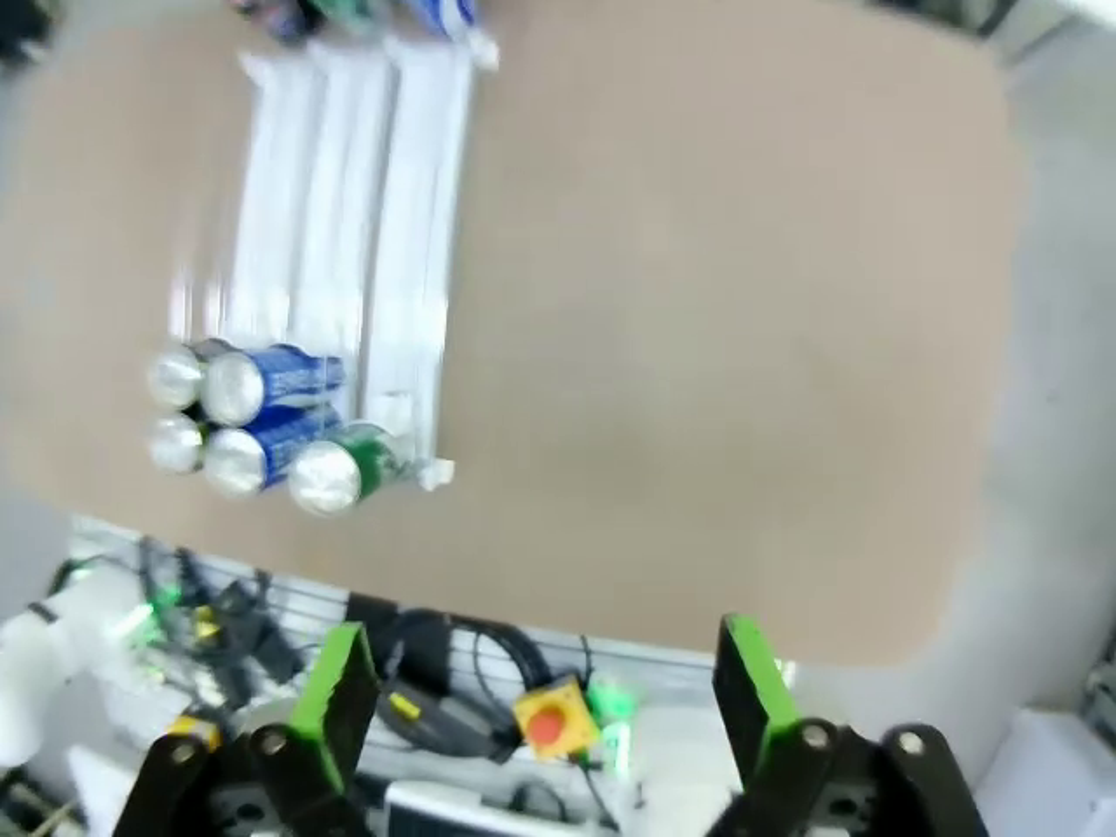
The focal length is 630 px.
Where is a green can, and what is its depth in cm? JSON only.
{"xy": [339, 469], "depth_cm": 39.5}
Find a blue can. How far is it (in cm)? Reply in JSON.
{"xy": [250, 384], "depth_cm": 39.7}
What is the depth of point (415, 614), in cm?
71.5
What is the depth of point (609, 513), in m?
0.525
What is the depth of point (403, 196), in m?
0.496
